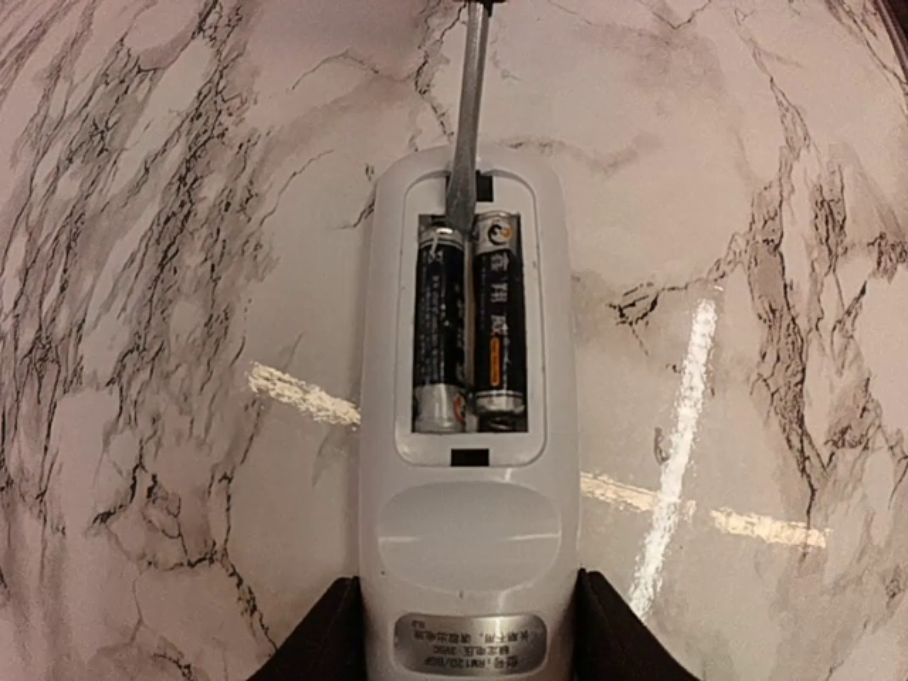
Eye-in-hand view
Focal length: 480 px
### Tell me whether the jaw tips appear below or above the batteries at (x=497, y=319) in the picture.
below

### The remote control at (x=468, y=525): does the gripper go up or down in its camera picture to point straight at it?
up

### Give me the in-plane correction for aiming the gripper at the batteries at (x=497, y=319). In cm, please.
right by 0.5cm, up by 5.5cm

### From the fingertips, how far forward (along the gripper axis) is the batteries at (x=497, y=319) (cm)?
2.1cm

